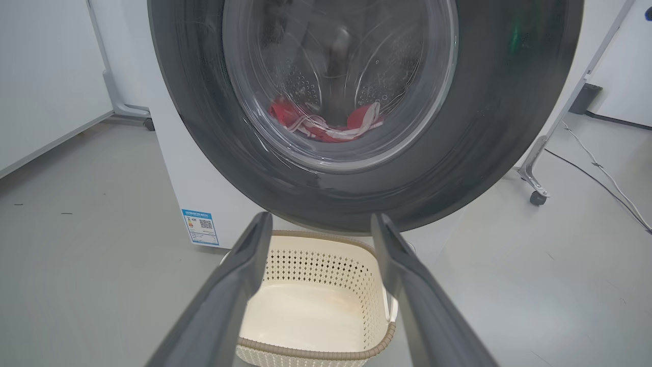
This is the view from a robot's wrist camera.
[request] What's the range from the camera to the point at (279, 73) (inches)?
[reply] ~15.9 inches
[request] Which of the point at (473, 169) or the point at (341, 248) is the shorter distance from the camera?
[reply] The point at (473, 169)
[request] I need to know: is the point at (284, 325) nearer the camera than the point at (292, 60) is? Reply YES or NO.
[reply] NO
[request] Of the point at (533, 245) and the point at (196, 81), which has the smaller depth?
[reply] The point at (196, 81)
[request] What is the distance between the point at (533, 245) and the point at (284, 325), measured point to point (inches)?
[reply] ~30.6 inches
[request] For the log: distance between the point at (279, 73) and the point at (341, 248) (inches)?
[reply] ~13.5 inches
